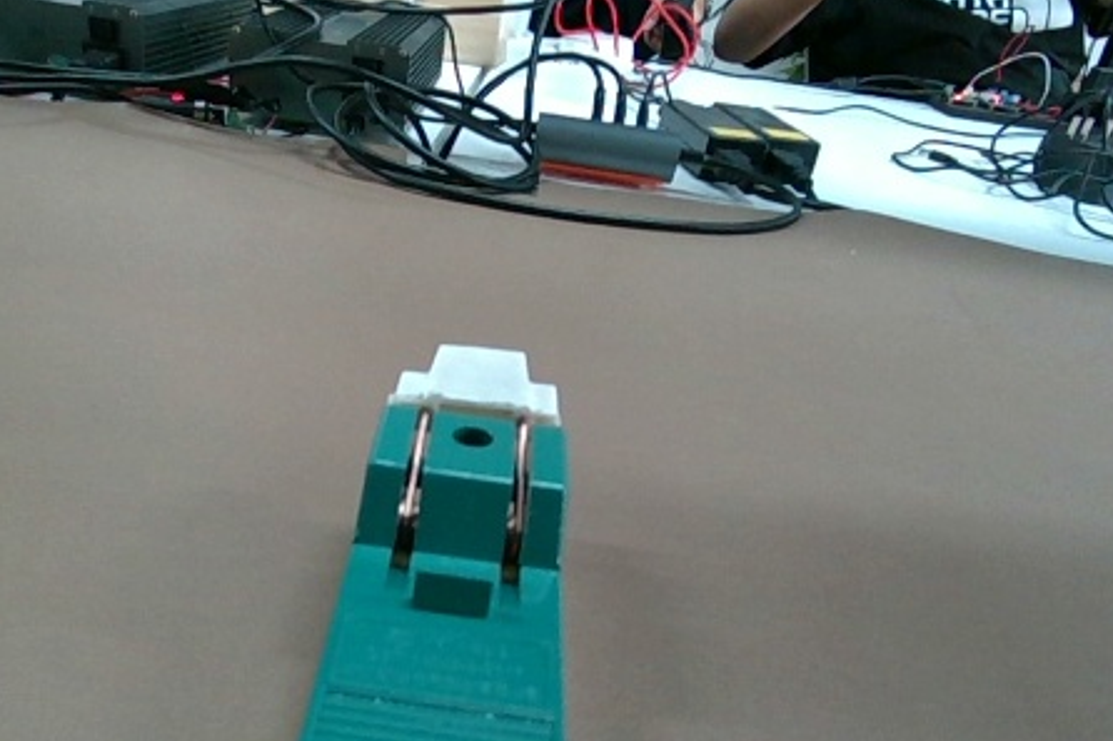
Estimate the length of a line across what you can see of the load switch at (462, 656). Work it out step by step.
Physical span ~ 4.2 cm
Edge pixels: (326, 642), (564, 667)
Span in pixels = sqrt((564 - 326)**2 + (667 - 642)**2) = 239 px
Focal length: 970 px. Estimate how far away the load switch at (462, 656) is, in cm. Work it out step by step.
Depth = focal length * physical span / span in pixels = 970 * 4.2 / 239 = 17.0 cm
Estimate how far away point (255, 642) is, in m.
0.215
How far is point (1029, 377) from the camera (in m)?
0.406
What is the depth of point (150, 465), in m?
0.271
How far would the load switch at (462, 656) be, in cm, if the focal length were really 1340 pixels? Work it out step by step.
Depth = focal length * physical span / span in pixels = 1340 * 4.2 / 239 = 23.5 cm
